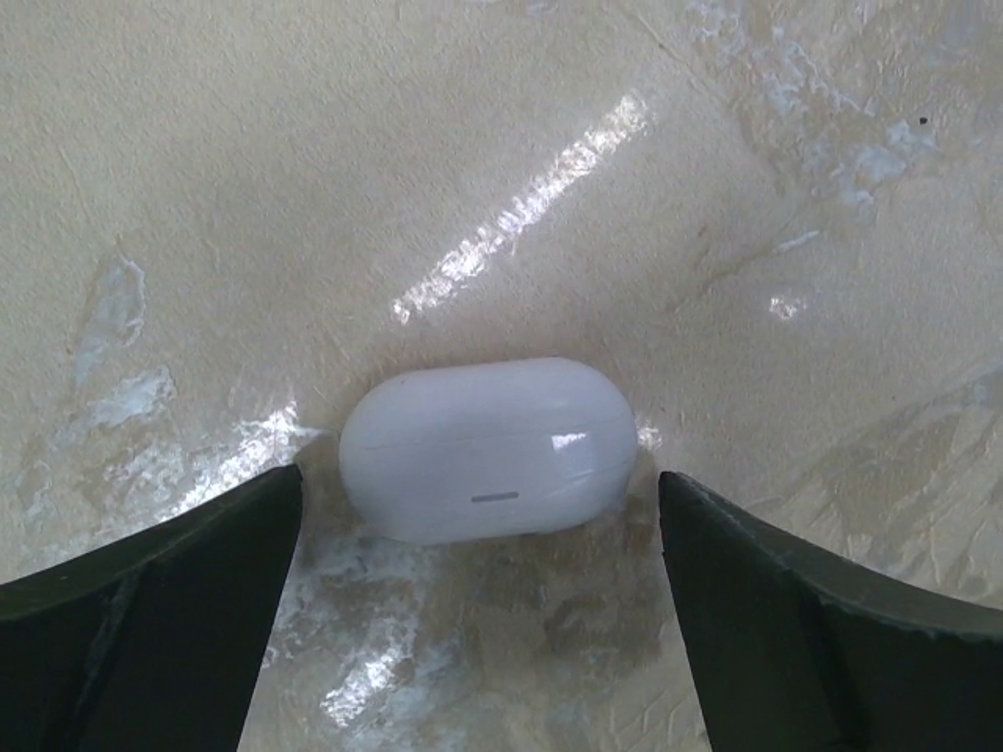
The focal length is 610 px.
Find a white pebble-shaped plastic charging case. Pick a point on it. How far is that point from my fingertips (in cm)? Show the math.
Where the fingertips would meet: pixel (477, 481), depth ≈ 14.8 cm
White pebble-shaped plastic charging case: pixel (492, 450), depth ≈ 13.0 cm
Forward = object depth - fingertip depth = 13.0 - 14.8 = -1.8 cm
Right of the fingertips ≈ 0.4 cm
Down from the fingertips ≈ -1.0 cm
Straight-line distance = √(forward² + right² + down²) = √((-1.8)² + 0.4² + (-1.0)²) = 2.1 cm
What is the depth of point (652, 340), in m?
0.155
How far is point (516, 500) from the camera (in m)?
0.132
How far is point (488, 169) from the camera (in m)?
0.149
